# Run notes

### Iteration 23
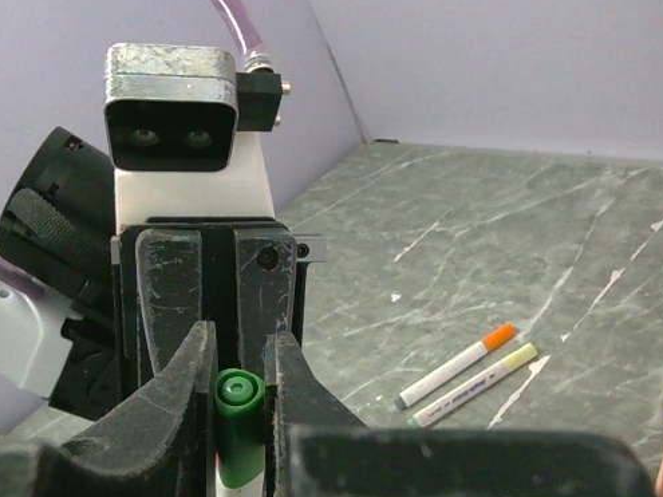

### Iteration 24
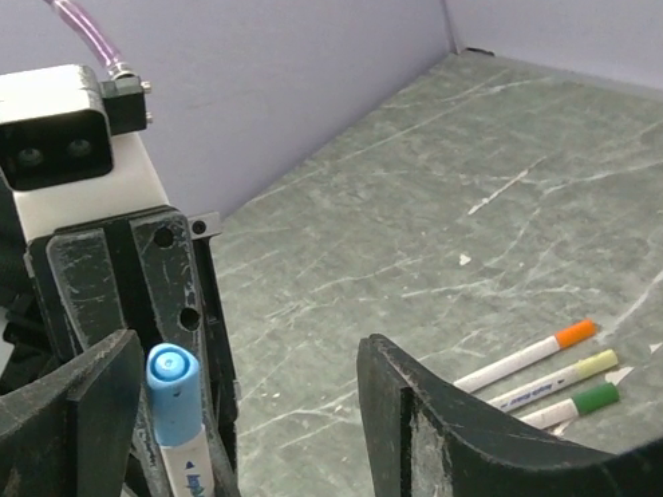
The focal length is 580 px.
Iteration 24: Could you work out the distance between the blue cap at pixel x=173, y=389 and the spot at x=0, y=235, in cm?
18.8 cm.
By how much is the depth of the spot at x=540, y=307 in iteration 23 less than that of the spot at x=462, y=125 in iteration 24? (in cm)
19.6 cm.
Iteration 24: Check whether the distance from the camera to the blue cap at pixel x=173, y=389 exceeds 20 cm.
No.
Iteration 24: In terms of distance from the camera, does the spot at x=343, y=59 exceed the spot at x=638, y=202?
Yes.
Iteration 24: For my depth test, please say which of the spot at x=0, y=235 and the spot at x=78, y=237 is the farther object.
The spot at x=0, y=235.
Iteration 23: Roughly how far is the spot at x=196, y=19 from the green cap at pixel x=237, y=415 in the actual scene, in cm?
78.2 cm.
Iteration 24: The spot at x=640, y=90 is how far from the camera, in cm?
65.9 cm.
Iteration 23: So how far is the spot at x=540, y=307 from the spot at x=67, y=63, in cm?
60.6 cm.
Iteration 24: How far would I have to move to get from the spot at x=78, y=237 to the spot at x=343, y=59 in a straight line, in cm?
66.5 cm.
